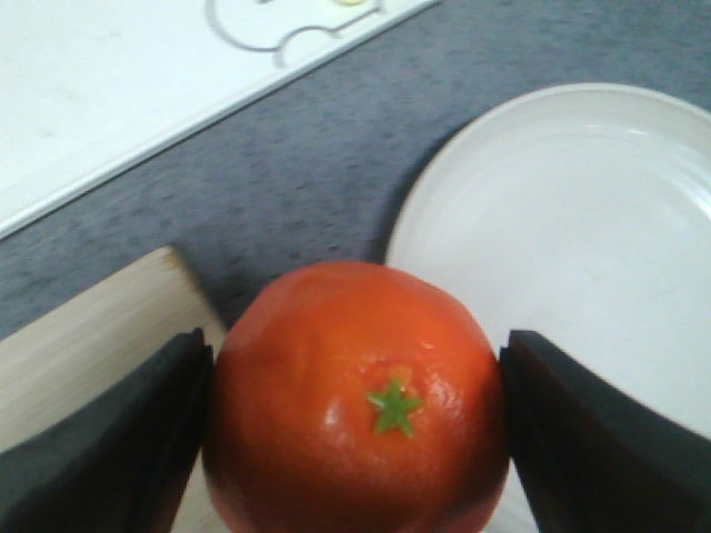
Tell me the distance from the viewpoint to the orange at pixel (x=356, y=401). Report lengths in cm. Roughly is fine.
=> About 9 cm
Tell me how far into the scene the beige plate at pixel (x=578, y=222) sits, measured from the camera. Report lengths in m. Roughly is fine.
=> About 0.24 m
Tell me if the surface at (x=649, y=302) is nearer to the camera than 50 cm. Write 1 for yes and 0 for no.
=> 1
